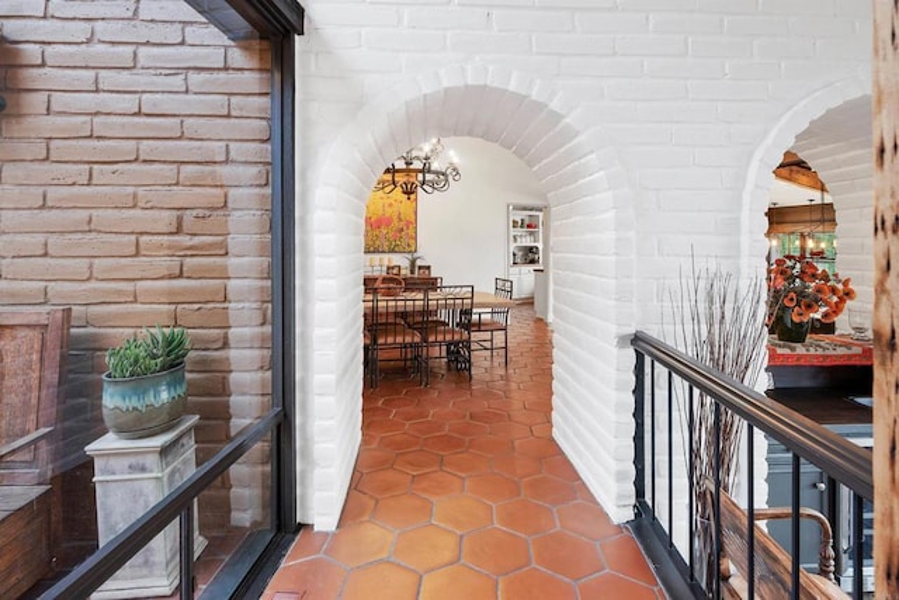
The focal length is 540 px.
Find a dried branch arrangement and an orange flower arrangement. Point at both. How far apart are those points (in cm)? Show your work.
Dried branch arrangement: pixel (729, 351), depth ≈ 256.3 cm
Orange flower arrangement: pixel (805, 291), depth ≈ 315.1 cm
Offset in the image plane ≈ 80.1 cm
Depth offset = 315.1 - 256.3 = 58.8 cm
Straight-line distance = sqrt(offset in the image plane^2 + depth offset^2) = sqrt(80.1^2 + 58.8^2) = 99.4 cm
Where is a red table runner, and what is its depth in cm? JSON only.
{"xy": [821, 351], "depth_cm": 311.6}
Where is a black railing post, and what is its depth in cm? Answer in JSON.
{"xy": [691, 482], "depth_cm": 218.2}
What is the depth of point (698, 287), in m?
2.664
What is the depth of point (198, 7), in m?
2.266
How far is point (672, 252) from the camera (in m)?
2.660
